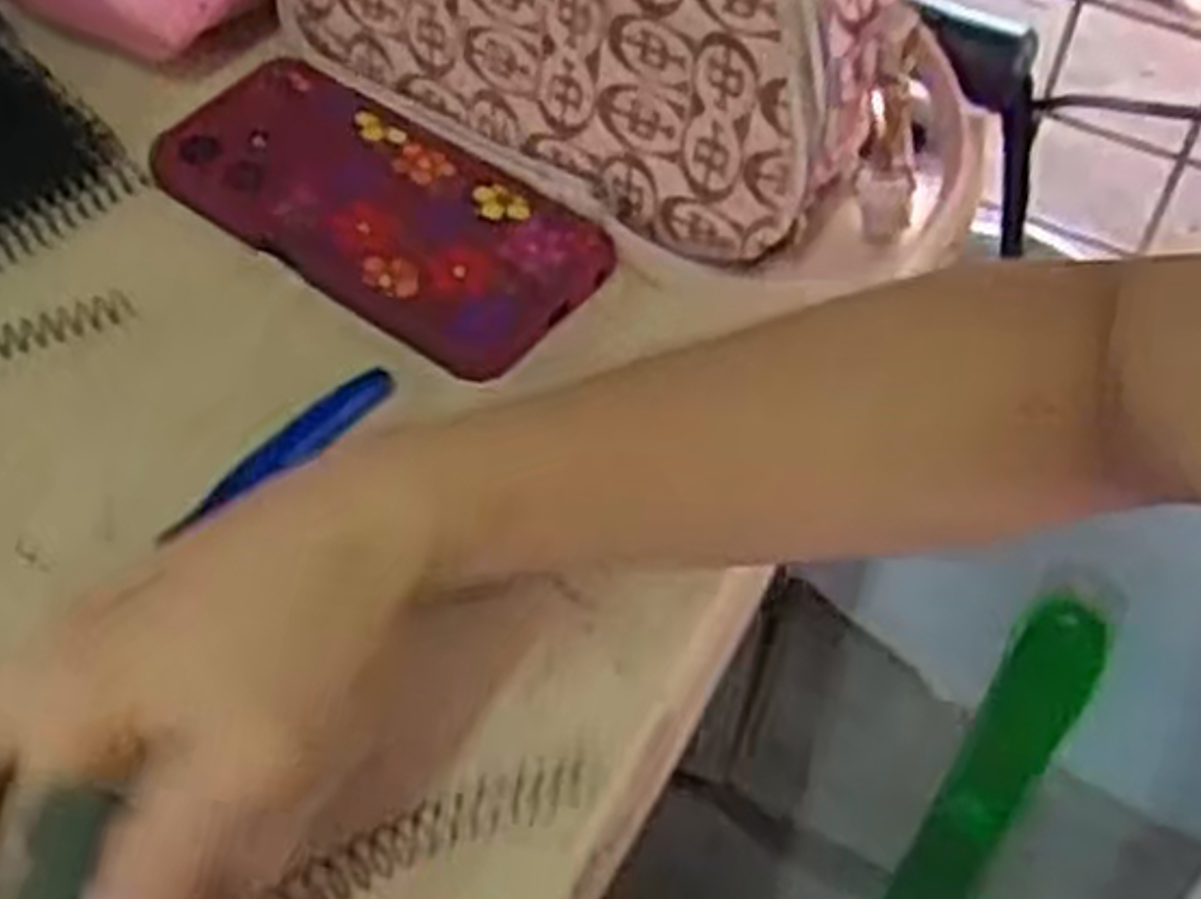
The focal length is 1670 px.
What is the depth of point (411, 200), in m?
0.585
